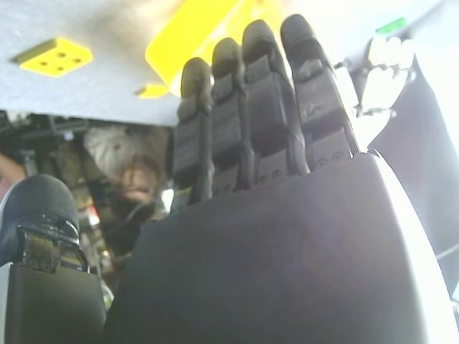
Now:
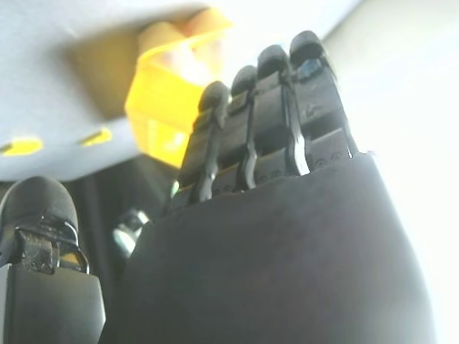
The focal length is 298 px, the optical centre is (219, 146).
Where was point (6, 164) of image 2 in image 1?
[141, 107]
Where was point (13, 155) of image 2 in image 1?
[146, 98]
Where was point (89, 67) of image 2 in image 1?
hidden
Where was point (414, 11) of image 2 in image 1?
out of view
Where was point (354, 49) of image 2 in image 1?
out of view
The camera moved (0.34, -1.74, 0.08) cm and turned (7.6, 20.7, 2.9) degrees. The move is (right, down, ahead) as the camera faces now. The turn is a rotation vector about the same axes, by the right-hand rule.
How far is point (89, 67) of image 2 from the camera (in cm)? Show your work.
Match in image 1: hidden, so can't triangulate
Depth ≈ 25.6 cm
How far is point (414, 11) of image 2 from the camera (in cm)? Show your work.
Match in image 1: out of view, so can't triangulate
Depth ≈ 40.0 cm
